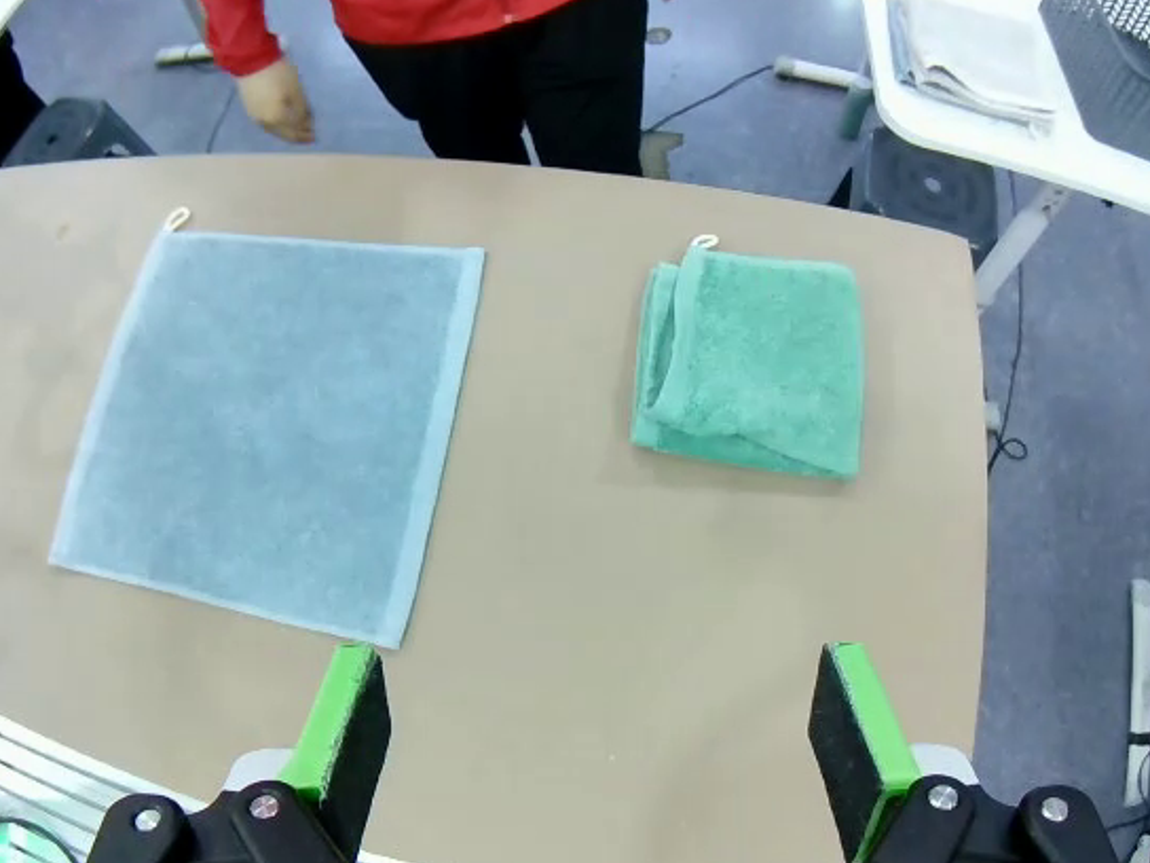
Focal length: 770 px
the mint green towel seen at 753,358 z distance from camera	56.9 cm
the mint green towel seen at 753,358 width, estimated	18.0 cm
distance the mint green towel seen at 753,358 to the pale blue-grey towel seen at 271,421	39.1 cm
